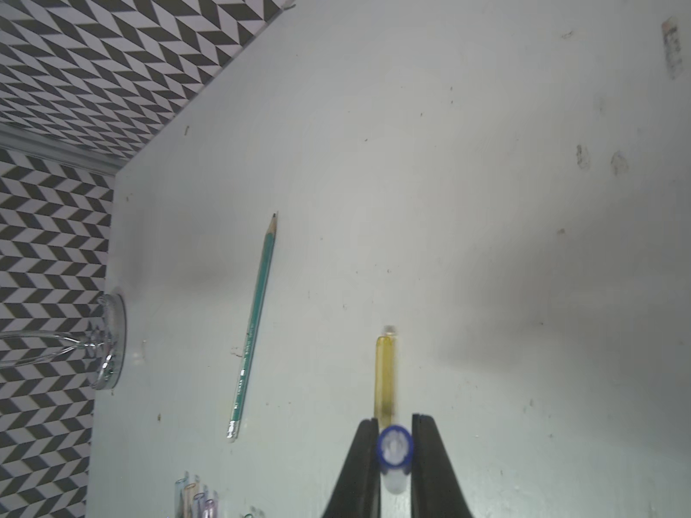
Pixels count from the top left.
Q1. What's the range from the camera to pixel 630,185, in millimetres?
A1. Roughly 101 millimetres

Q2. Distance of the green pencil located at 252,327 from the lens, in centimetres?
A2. Roughly 25.4 centimetres

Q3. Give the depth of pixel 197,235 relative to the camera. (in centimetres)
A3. Roughly 36.3 centimetres

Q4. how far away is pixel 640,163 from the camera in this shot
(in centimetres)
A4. Roughly 10.0 centimetres

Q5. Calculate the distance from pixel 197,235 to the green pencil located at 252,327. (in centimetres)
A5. Roughly 16.4 centimetres

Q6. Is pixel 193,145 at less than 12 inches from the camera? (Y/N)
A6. N

